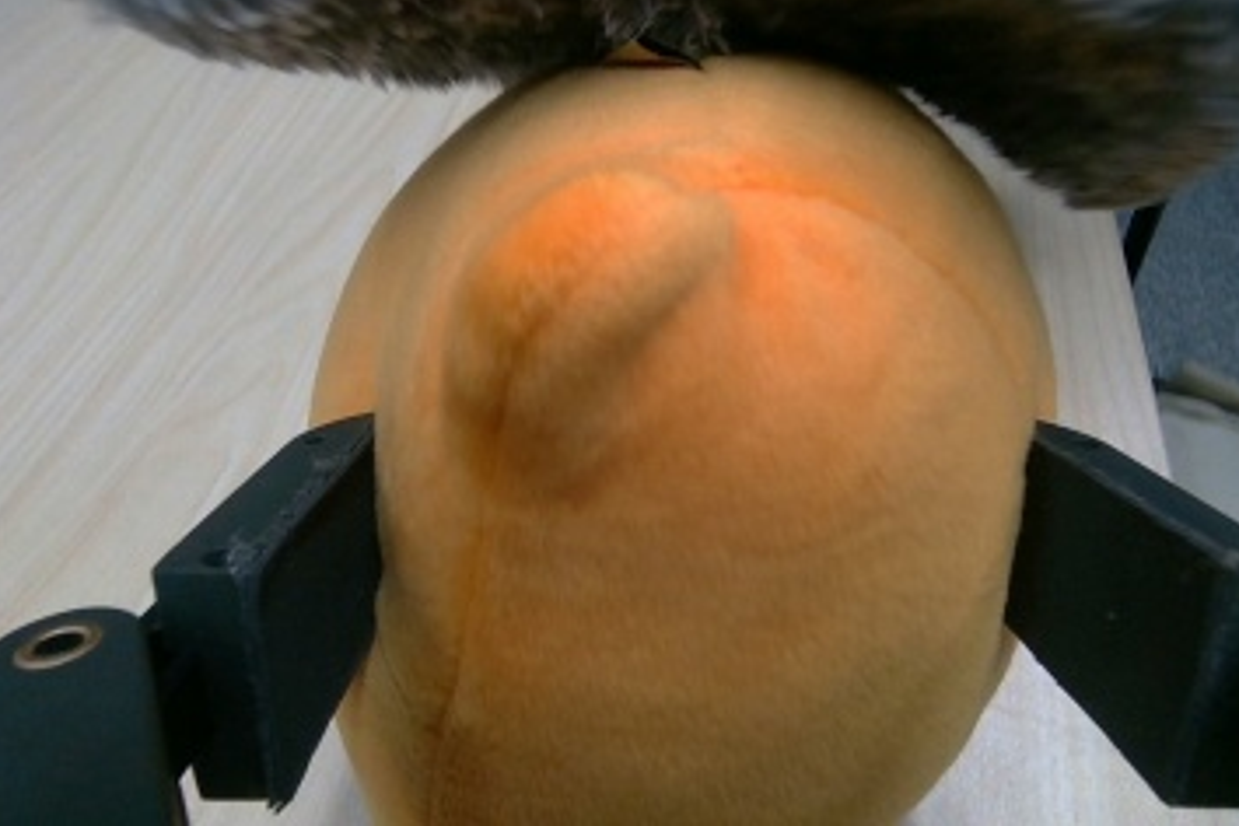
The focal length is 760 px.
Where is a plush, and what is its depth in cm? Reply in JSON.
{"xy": [701, 477], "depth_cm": 6.6}
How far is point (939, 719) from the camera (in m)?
0.08
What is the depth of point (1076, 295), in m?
0.20
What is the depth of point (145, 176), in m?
0.30
